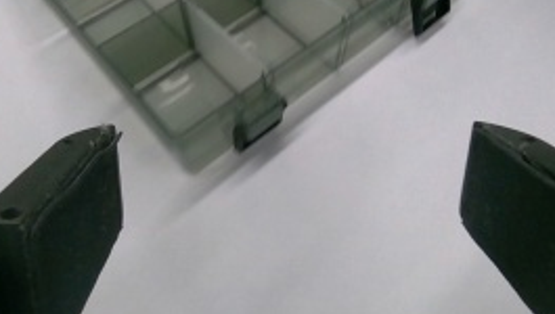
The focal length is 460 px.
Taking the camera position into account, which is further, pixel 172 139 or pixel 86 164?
pixel 172 139

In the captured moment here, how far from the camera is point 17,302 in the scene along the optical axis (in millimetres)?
66

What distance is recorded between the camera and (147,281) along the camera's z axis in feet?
0.63

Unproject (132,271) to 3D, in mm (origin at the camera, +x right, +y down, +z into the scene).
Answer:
(-62, 48, 193)

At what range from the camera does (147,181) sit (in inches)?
8.34

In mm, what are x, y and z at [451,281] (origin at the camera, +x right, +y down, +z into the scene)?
(70, 50, 194)

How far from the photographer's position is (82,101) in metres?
0.23

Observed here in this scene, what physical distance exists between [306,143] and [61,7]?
0.14 m

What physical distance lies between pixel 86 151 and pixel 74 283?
0.078ft

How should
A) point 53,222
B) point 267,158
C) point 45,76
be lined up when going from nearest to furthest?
point 53,222, point 267,158, point 45,76

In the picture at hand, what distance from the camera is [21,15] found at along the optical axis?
0.26 m

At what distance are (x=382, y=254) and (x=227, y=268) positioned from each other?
6.5 cm

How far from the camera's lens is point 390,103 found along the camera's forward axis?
233 millimetres

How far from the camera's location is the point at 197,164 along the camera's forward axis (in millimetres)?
206

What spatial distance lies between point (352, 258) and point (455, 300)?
1.67 inches

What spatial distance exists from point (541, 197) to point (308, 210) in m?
0.13

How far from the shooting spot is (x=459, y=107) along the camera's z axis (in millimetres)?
232

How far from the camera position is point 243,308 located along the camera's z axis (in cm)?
18.7

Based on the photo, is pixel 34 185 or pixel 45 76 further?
pixel 45 76

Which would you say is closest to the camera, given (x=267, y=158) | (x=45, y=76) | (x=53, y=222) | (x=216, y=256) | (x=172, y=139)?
(x=53, y=222)

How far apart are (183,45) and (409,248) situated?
0.15 m

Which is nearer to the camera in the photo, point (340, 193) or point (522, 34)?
point (340, 193)

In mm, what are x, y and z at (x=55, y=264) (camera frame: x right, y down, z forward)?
(-36, 17, 72)
